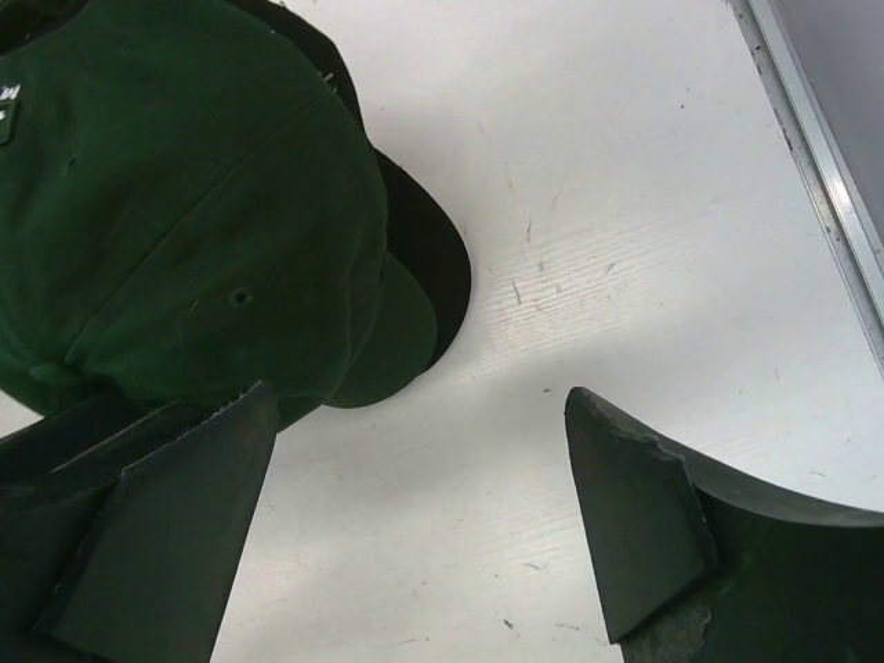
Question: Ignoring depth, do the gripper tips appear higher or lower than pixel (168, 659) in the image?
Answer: higher

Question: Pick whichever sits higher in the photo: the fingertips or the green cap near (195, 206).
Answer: the green cap near (195, 206)

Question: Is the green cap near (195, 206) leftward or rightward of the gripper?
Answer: left

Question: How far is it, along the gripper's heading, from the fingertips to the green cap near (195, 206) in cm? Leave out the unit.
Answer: 6.3

